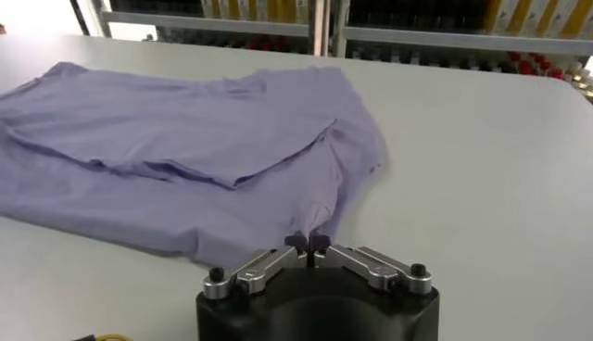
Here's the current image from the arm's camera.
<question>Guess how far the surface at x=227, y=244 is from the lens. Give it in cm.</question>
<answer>About 25.3 cm</answer>
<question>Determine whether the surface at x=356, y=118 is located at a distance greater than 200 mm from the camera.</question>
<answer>Yes</answer>
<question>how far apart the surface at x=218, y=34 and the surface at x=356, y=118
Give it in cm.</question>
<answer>About 125.6 cm</answer>
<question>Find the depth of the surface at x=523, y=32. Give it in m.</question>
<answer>About 0.905 m</answer>
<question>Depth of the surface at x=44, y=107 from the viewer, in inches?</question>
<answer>About 16.9 in</answer>
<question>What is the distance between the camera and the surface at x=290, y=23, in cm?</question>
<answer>About 107.2 cm</answer>
